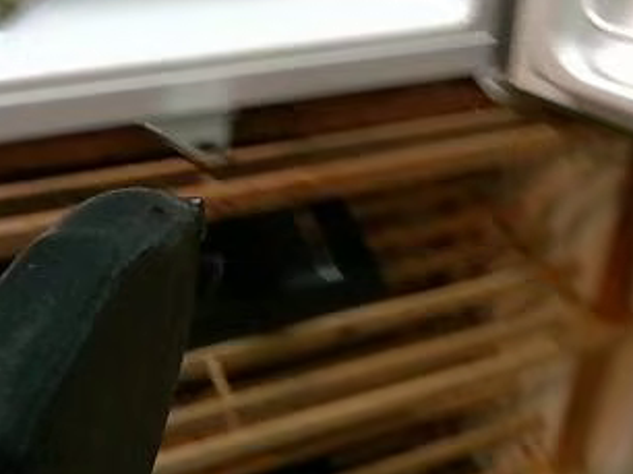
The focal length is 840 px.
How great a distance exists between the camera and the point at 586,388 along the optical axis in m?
0.68

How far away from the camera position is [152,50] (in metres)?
0.45

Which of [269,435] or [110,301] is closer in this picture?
[110,301]

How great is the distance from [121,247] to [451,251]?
23.21 inches

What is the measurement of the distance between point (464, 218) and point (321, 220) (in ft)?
0.35

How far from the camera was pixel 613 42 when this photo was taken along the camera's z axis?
36.0 centimetres

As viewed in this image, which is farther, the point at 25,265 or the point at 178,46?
the point at 178,46

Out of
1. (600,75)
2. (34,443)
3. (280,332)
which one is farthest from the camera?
(280,332)

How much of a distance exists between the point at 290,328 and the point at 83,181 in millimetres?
214

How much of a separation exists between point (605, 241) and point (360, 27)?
248 mm

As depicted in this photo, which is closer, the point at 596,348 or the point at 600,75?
the point at 600,75

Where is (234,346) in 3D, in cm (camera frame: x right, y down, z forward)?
(-5.3, 7.2, 58.0)

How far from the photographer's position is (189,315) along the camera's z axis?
0.10m

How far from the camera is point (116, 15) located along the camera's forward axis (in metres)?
0.48

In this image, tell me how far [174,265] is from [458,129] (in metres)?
0.41

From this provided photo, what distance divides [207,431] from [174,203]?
483 mm

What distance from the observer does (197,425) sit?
54.9 centimetres

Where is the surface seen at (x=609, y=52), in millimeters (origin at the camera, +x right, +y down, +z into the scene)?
(132, -83, 359)

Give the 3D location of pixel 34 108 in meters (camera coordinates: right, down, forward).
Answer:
(-0.137, -0.064, 0.424)

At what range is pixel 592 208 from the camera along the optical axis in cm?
56.9

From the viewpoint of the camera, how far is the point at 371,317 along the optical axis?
23.52 inches

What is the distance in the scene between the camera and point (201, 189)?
0.42 metres

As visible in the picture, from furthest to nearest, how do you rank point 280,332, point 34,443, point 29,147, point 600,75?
1. point 280,332
2. point 29,147
3. point 600,75
4. point 34,443
